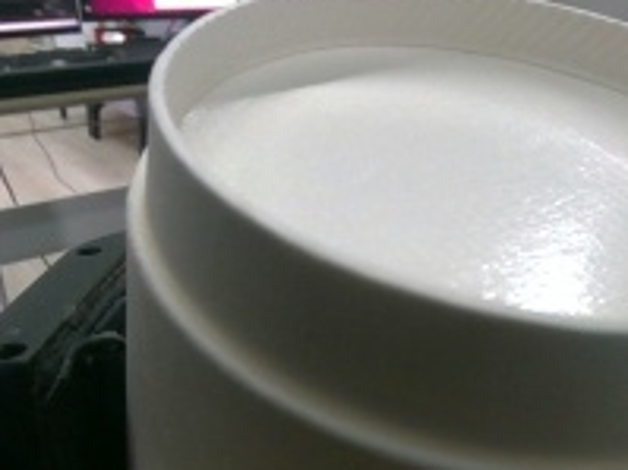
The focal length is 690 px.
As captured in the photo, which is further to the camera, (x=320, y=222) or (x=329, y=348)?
(x=320, y=222)

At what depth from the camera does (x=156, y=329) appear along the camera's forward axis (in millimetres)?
62

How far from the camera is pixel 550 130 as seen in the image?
0.090 meters

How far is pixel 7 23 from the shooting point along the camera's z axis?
1.631 m

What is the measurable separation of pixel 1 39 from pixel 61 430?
1.761m

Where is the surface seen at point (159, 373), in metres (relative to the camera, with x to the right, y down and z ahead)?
(-0.014, 0.013, 0.063)

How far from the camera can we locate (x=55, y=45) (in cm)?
171.4

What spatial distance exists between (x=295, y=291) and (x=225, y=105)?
1.58 inches

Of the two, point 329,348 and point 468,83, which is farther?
point 468,83

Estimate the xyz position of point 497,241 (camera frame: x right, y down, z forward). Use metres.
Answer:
(0.020, 0.001, 0.073)

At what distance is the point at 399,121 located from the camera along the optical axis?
0.089 meters

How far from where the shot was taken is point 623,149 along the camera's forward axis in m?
0.089

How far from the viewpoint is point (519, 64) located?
0.105 meters

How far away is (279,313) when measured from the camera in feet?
0.171

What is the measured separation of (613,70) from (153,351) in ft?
0.255
